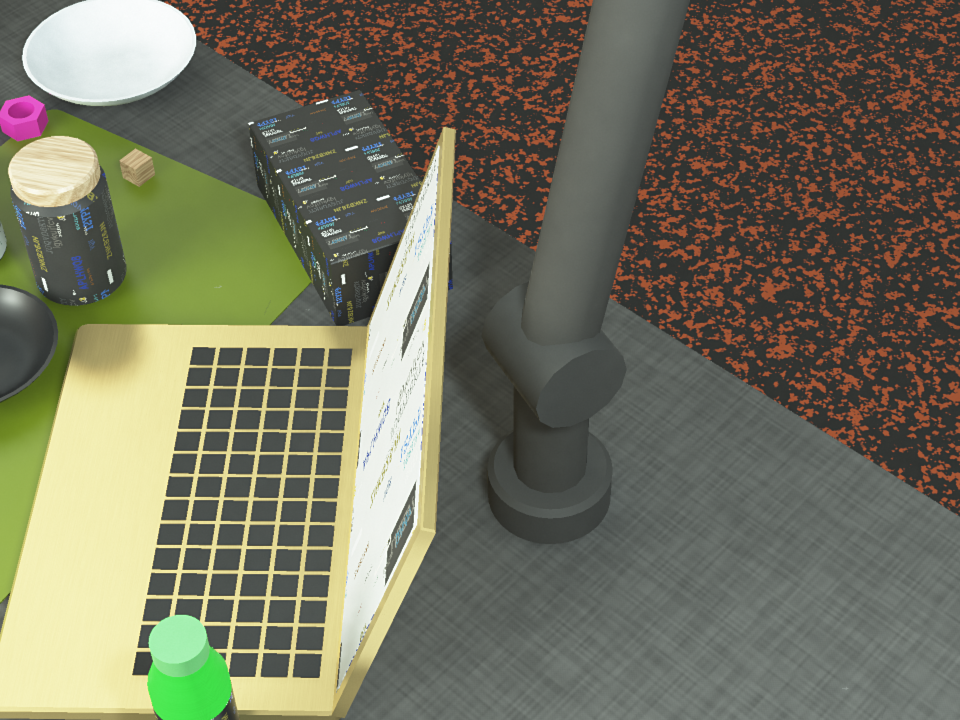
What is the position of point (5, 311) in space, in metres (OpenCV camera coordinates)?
(-0.338, -0.035, 1.212)

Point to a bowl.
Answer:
(109,51)

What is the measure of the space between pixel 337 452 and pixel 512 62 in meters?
1.757

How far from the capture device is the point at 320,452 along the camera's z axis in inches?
44.08

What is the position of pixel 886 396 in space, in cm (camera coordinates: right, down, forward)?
(54.6, 4.9, 228.9)

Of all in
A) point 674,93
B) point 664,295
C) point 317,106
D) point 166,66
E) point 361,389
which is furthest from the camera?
point 674,93

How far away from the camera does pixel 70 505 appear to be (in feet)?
3.585

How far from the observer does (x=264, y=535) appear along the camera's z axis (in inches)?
42.27

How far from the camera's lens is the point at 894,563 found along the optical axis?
107.1cm

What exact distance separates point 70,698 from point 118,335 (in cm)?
29.1

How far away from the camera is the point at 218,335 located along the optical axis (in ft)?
3.909

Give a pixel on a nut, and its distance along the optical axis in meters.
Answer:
(23, 118), 1.345 meters

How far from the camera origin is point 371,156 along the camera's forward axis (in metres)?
1.240

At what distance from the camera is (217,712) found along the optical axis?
916mm

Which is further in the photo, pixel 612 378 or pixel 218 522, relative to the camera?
pixel 218 522

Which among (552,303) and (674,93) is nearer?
(552,303)

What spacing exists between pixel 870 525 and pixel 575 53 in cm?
181.4

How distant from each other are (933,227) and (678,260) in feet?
1.265

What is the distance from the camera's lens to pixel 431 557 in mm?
1078
